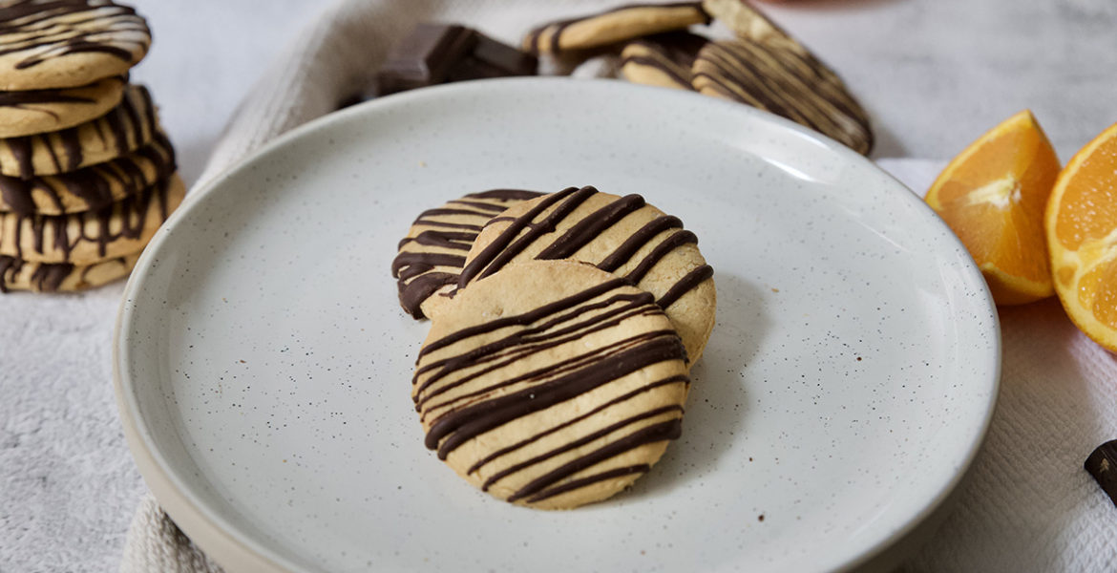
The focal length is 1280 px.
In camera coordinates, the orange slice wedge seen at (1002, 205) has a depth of 36 centimetres.
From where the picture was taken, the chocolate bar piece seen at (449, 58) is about 46 centimetres away.
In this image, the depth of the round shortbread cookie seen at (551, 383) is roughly 29 centimetres.
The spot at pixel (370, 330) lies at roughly 33 centimetres from the camera.
